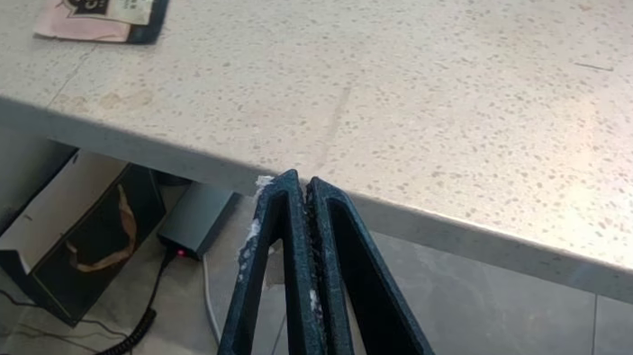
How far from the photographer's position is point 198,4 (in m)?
0.437

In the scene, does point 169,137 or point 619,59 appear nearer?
point 169,137

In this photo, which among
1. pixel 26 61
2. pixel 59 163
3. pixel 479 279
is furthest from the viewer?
pixel 479 279

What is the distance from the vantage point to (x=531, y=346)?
1.203 m

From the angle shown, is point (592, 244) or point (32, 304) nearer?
point (592, 244)

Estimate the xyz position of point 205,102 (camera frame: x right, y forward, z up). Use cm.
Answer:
(-7.4, 38.8, 5.0)

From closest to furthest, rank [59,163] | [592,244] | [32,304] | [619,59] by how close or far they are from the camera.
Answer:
1. [592,244]
2. [619,59]
3. [59,163]
4. [32,304]

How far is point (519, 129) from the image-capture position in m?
0.397

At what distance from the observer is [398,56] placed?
0.423m

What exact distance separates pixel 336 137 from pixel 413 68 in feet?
0.268

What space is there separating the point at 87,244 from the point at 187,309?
0.884ft

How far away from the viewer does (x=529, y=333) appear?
1.218 metres

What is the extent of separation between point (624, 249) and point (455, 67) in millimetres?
158

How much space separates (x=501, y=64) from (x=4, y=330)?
3.593ft

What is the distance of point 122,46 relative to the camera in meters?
0.409

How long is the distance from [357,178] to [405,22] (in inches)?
5.62

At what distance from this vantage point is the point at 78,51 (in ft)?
1.322

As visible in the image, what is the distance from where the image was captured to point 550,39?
0.445 metres

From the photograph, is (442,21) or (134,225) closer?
(442,21)

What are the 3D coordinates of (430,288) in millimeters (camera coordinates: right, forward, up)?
(240, 1256, -238)

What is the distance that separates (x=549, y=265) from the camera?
1.197 feet

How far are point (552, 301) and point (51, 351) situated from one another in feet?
3.403

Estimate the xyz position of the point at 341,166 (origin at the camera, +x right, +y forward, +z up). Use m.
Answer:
(0.015, 0.369, 0.006)
